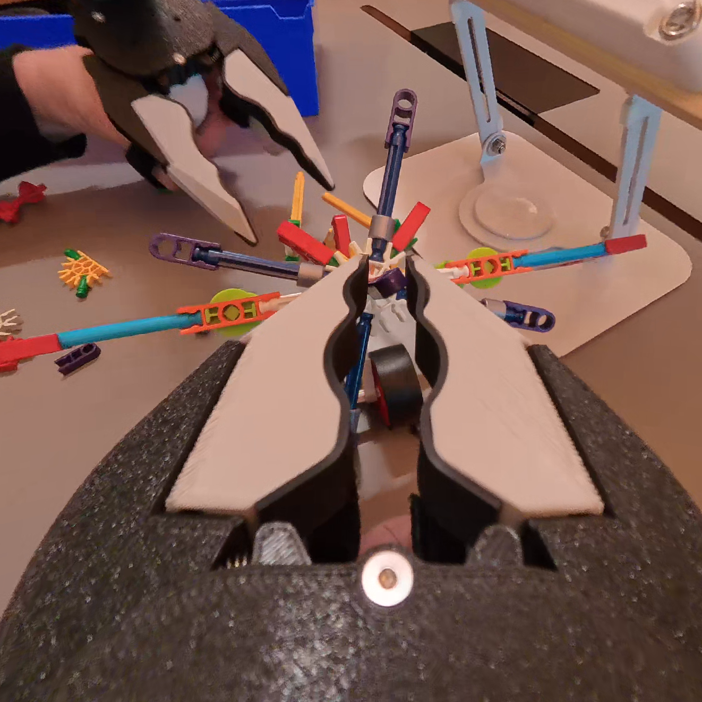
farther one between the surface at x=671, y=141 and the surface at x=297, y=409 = the surface at x=671, y=141
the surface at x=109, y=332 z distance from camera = 174 mm
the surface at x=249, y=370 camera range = 90 mm
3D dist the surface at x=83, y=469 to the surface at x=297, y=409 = 218 mm
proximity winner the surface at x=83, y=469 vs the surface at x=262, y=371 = the surface at x=262, y=371
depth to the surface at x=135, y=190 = 379 mm
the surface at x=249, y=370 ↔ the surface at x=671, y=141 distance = 466 mm
